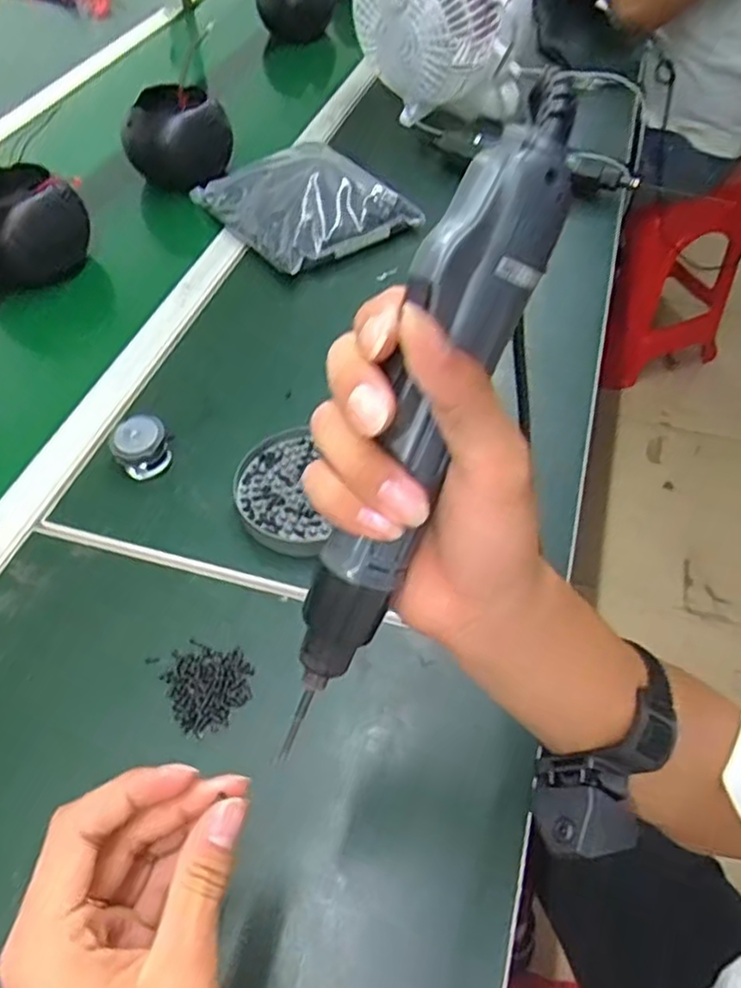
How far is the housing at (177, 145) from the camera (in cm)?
87.6
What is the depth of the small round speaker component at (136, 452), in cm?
56.5
